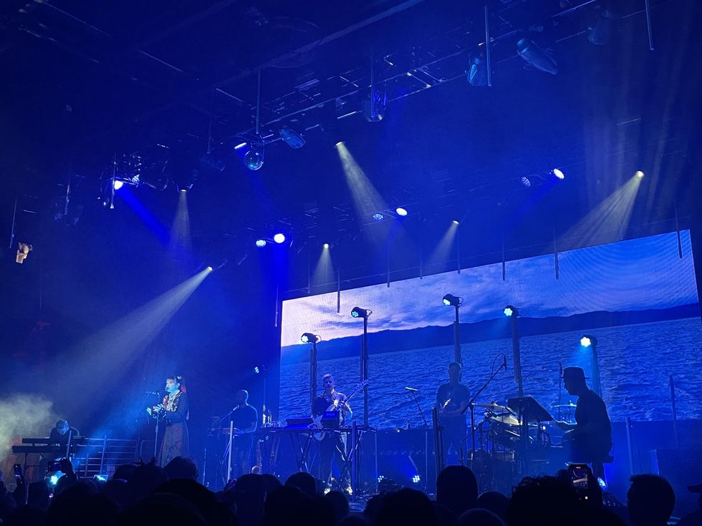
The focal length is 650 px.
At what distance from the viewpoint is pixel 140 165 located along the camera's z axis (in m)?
11.1

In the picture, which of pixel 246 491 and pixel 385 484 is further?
pixel 385 484

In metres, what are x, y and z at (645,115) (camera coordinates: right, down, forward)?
(4.22, -2.11, 9.36)

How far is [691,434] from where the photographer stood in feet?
31.0

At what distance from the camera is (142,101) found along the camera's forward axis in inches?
386

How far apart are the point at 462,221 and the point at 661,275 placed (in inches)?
144

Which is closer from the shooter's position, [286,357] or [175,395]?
[175,395]

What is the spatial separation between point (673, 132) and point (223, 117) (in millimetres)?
6712

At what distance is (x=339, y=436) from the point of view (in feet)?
33.7

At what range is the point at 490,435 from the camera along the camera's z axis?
8.49m

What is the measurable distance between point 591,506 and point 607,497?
13.3ft

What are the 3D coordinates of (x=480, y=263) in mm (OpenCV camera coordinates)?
(2424, 13, 12250)

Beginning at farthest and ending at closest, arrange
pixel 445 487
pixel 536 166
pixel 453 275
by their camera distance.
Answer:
pixel 453 275
pixel 536 166
pixel 445 487

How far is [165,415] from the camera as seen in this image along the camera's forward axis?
1141 cm

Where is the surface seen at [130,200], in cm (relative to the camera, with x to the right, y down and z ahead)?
(-422, -121, 1252)

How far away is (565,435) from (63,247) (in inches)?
376

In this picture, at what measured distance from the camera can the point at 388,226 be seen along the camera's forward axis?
13.4m

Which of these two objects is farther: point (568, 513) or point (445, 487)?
point (445, 487)

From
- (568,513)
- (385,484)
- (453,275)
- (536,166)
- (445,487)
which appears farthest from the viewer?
(453,275)

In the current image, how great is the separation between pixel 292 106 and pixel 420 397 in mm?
5762

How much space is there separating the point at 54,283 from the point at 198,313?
118 inches

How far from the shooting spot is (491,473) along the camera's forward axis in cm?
808

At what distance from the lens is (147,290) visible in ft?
43.4
